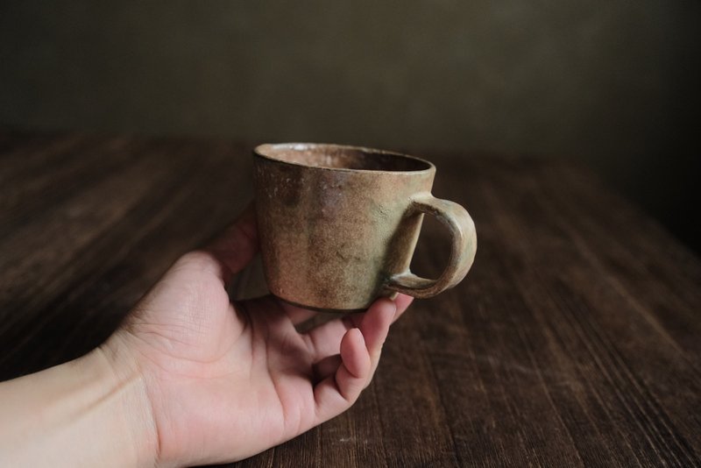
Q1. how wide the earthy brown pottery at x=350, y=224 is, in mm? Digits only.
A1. 110

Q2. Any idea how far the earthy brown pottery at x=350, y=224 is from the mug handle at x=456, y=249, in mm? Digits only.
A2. 53

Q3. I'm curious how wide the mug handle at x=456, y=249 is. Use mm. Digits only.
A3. 39

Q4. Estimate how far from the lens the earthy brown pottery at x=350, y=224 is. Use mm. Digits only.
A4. 475

